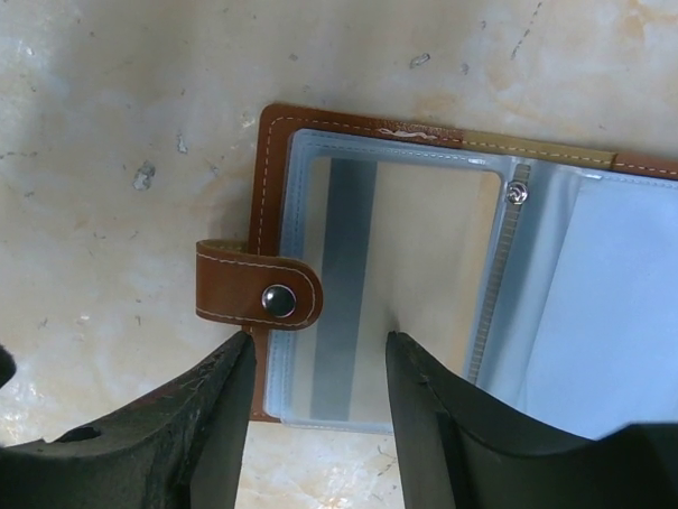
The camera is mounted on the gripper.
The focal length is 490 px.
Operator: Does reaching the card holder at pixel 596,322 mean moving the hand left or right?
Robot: right
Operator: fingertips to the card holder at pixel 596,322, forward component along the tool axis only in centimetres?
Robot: about 0.7 centimeters
